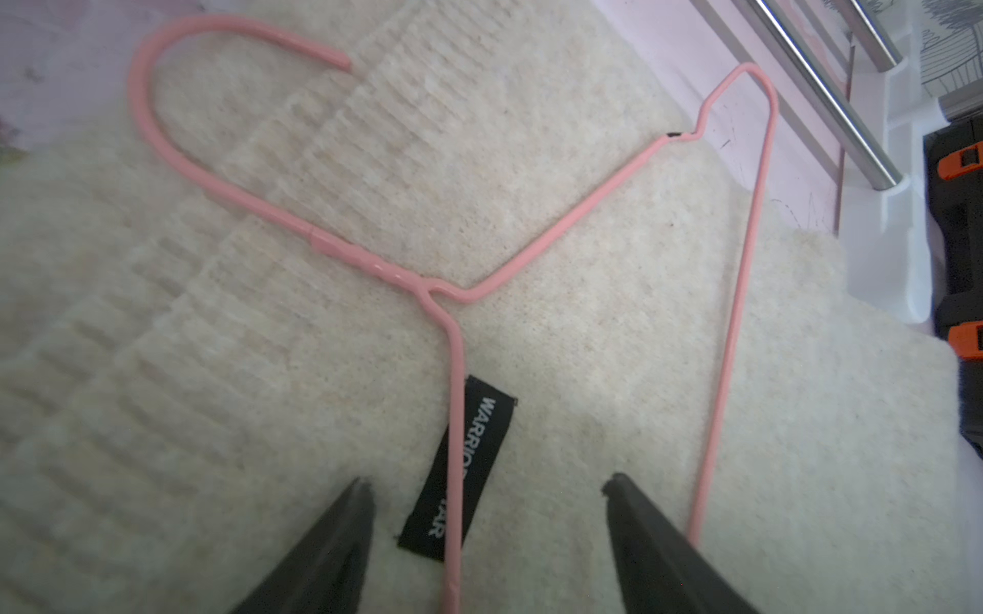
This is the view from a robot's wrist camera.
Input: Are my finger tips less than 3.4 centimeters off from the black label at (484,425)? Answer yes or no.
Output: yes
